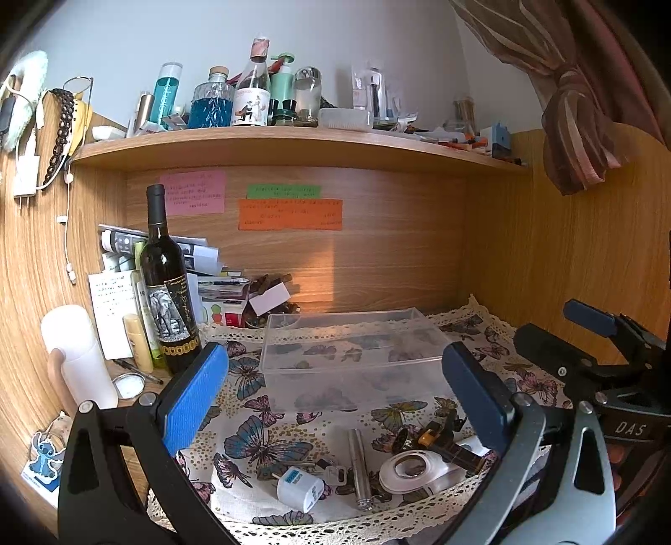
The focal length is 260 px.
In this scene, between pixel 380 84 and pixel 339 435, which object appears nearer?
pixel 339 435

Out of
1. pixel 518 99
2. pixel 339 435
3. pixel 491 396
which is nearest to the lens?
pixel 491 396

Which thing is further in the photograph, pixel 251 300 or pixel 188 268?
pixel 251 300

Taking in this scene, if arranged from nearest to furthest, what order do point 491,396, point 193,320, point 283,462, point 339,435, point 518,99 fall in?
1. point 491,396
2. point 283,462
3. point 339,435
4. point 193,320
5. point 518,99

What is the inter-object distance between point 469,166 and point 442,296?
35.8cm

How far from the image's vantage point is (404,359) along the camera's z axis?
0.409 m

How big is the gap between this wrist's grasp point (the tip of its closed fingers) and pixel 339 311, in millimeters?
437

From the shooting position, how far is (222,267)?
1.493 ft

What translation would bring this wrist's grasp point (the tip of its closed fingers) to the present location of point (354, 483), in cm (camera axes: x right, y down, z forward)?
(1.8, 16.6, 5.1)

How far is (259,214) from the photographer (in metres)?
0.476

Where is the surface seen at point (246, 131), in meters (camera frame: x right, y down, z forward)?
(-0.100, -0.156, 0.247)

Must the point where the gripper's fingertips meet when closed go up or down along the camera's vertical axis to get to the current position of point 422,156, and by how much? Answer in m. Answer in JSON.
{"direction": "up", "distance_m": 0.199}

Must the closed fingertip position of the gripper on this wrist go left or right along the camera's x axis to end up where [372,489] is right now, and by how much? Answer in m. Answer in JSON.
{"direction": "right", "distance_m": 0.035}

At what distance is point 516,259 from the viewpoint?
0.419 metres

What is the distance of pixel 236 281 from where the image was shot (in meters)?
0.401

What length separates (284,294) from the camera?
45.4cm

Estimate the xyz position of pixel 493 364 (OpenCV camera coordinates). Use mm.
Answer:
(272, 162, 362)

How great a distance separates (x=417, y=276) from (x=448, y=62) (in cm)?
60.8

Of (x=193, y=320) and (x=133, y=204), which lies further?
(x=133, y=204)

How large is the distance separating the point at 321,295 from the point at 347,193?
0.725 feet

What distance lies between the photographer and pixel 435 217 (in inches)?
22.18

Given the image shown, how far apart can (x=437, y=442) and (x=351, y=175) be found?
0.476 metres

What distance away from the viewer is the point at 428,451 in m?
0.195

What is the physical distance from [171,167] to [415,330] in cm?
54.7

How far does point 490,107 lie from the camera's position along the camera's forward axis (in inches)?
17.87

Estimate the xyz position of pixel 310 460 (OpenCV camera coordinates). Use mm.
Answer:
(-27, 198, 214)

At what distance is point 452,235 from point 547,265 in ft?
0.881
